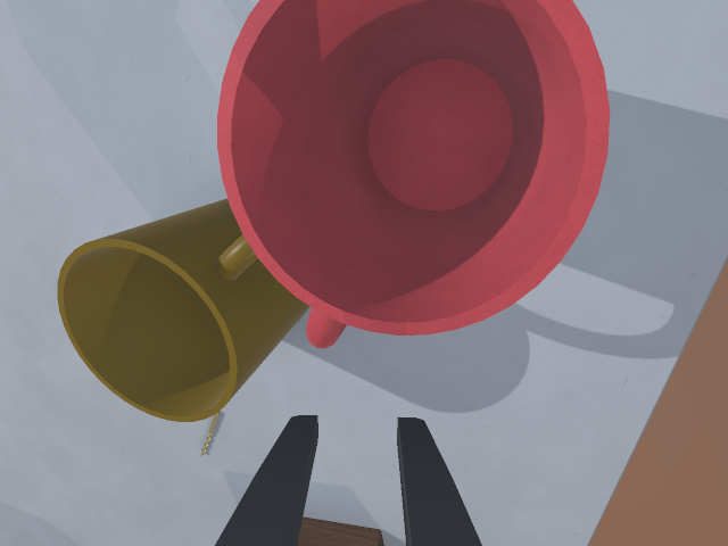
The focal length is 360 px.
The z-distance from the camera to the mug seen at (412,154) is 162 mm.
The range from the camera to the point at (55,539) is 438 mm.
In the comparison between the point at (404,404) and the point at (369,254), the closer to the camera is the point at (369,254).
distance from the point at (547,495) to the mug seen at (412,154) is roughly 214 mm
Between the point at (36,236) and the point at (365,68), the lens is nearest to the point at (365,68).
The point at (547,495) appears at a camera distance of 218 mm.
